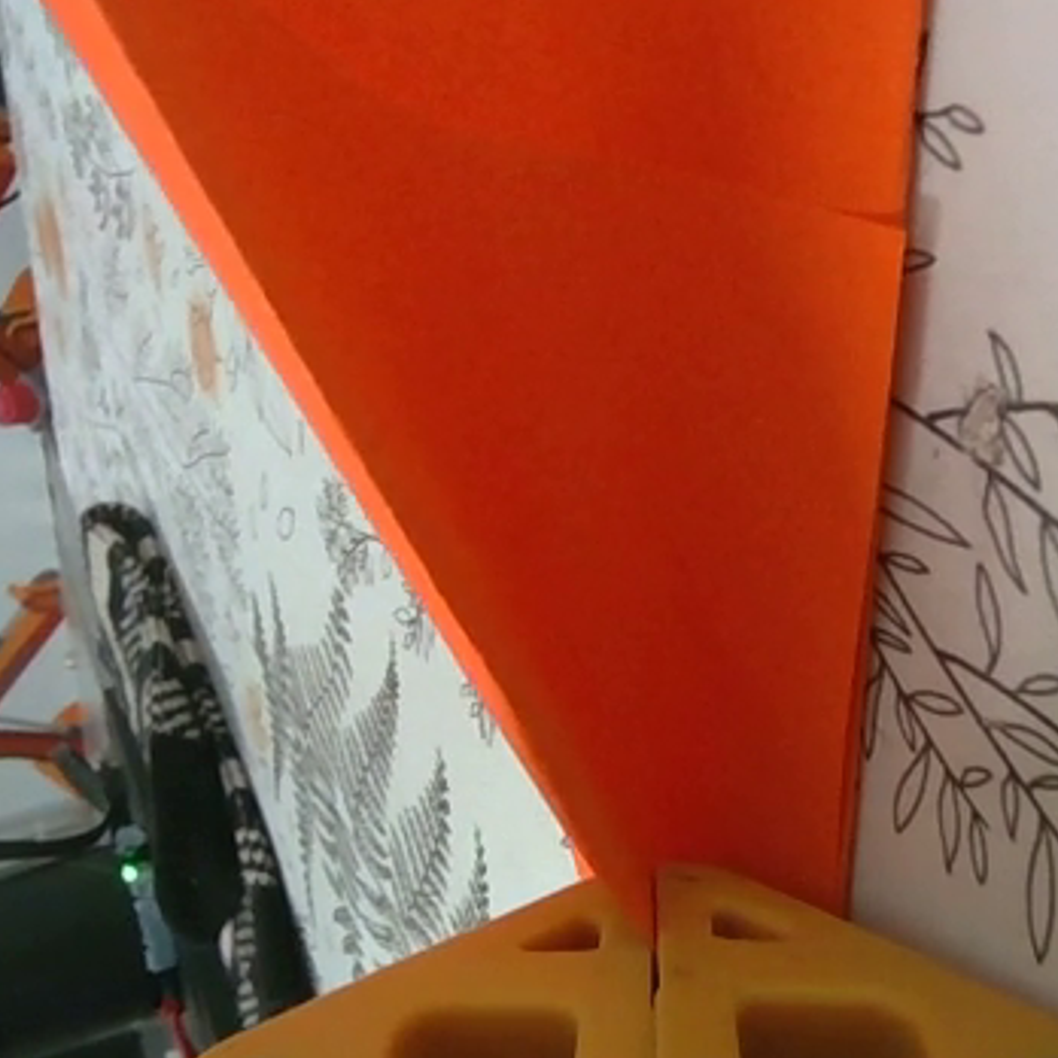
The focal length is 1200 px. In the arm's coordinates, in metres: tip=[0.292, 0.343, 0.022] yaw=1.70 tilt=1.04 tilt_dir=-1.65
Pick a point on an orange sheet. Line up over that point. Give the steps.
Orange sheet: at (588, 223)
Going straight down, the gripper lands at: (745, 896)
Offset right in the picture: about 0.009 m, ignoring height (the point only appears left of the landing spot because of the viewpoint)
Offset up in the picture: about 0.054 m
Picture right, in the arm's axes = (cos(yaw), sin(yaw)) = (cos(1.70), sin(1.70)) = (-0.129, 0.992)
Picture up, in the arm's axes = (-sin(yaw), cos(yaw)) = (-0.992, -0.129)
Move = offset right * picture right + offset up * picture up = 0.009 * (-0.129, 0.992) + 0.054 * (-0.992, -0.129) = (-0.055, 0.002) m
Goal = tip + move = (0.292, 0.343) + (-0.055, 0.002) = (0.237, 0.345) m
Distance to move = sqrt((-0.055)^2 + 0.002^2) = 0.055 m
Lined up before the move (within 0.02 m)? 0.055 >= 0.02, so no
